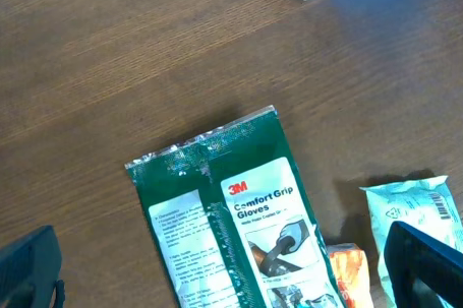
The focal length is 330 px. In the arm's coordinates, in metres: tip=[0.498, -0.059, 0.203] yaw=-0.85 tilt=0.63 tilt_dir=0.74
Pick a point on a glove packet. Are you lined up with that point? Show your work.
Glove packet: at (236, 235)
Going straight down, the gripper lands at: (227, 203)
Error right in the image ≈ 0.008 m
Error up in the image ≈ -0.026 m
Image right, in the arm's axes = (cos(yaw), sin(yaw)) = (cos(-0.85), sin(-0.85)) = (0.660, -0.751)
Image up, in the arm's axes = (-sin(yaw), cos(yaw)) = (0.751, 0.660)
Move = error right · image right + error up · image up = 0.008 · (0.660, -0.751) + (-0.026) · (0.751, 0.660) = (-0.014, -0.023) m
Target = tip + move = (0.498, -0.059) + (-0.014, -0.023) = (0.484, -0.082) m
Distance to move = √((-0.014)² + (-0.023)²) = 0.027 m
Lined up (within 0.02 m)? 0.027 ≥ 0.02, so no
